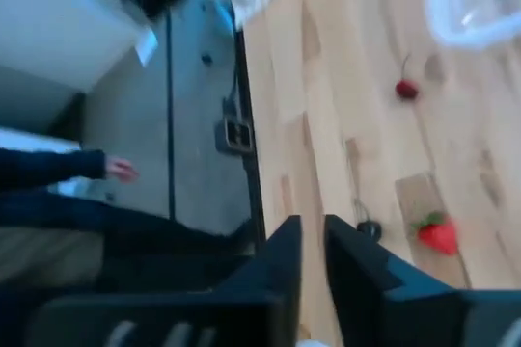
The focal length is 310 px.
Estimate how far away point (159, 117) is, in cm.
217.6
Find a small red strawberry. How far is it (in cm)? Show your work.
Position in the image: (435, 227)
Edges: (429, 246), (452, 223)
Size in pixels = sqrt((452 - 429)^2 + (246 - 223)^2) = 33 px
Physical size: about 2.8 cm
Depth = focal length * physical size / size in pixels = 310 * 2.8 / 33 = 26.3 cm
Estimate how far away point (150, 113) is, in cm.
227.8
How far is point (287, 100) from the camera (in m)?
0.428
